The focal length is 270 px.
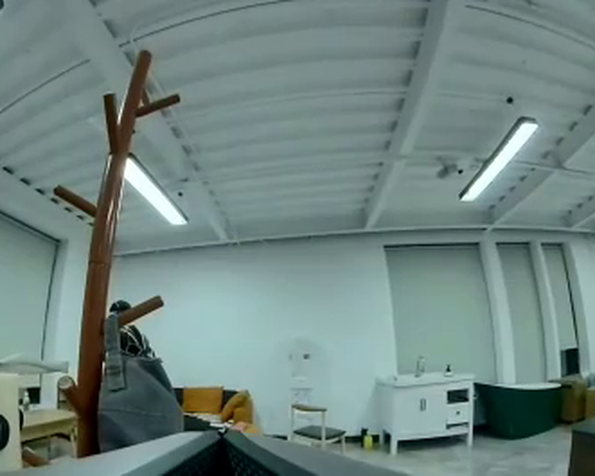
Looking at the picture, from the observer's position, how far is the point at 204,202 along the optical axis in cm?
289.0

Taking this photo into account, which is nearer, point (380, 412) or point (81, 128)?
point (81, 128)

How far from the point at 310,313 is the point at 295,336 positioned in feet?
1.132

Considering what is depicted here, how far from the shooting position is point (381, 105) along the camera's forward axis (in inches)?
85.55

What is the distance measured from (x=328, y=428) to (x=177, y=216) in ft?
8.356

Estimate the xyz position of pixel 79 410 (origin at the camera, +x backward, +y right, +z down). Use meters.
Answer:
(-0.192, -0.231, 0.181)

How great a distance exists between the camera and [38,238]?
97.32 inches

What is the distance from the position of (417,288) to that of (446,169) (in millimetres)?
1719

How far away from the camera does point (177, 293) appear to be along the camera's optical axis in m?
3.477

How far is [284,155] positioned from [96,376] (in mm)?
2564

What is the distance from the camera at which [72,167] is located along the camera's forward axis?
220.1 centimetres

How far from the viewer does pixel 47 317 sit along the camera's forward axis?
2359 mm

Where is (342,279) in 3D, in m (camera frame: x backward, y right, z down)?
(-3.552, 0.588, 0.518)

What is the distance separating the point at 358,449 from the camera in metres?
2.469

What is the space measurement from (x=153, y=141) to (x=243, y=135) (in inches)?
29.54

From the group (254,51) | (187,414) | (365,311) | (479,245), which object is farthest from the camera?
(479,245)

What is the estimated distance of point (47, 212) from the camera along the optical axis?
2.465 meters

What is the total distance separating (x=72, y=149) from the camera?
1.998m

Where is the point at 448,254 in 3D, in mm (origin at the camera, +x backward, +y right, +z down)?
(-3799, 2131, 159)

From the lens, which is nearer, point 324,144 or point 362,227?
point 324,144

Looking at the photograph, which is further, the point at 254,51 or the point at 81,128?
the point at 81,128

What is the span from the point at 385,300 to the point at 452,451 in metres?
1.890

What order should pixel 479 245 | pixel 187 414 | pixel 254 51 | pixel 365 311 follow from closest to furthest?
pixel 254 51
pixel 187 414
pixel 365 311
pixel 479 245
